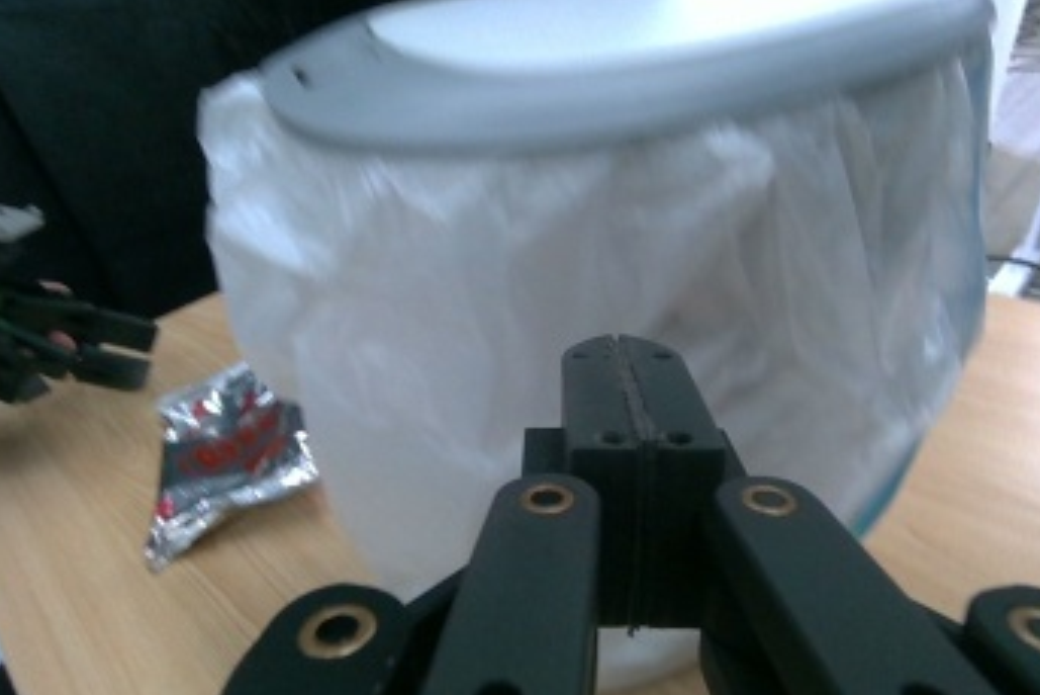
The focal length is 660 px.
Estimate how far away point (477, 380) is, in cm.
16.0
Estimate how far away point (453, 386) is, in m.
0.163
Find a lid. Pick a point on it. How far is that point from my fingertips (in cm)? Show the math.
Where the fingertips would meet: at (611, 393), depth ≈ 11.2 cm
Lid: at (492, 71), depth ≈ 14.6 cm
Ahead = object depth - fingertip depth = 14.6 - 11.2 = 3.4 cm
Right of the fingertips ≈ -2.4 cm
Down from the fingertips ≈ -7.0 cm
Straight-line distance = √(ahead² + right² + down²) = √(3.4² + (-2.4)² + (-7.0)²) = 8.1 cm
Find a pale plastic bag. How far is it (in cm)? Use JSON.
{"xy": [762, 241], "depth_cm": 15.3}
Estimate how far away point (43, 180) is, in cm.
109.1
